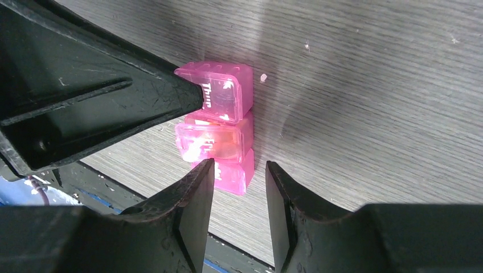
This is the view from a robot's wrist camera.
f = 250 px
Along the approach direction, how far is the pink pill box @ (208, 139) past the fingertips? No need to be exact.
1 cm
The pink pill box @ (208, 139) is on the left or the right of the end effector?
left
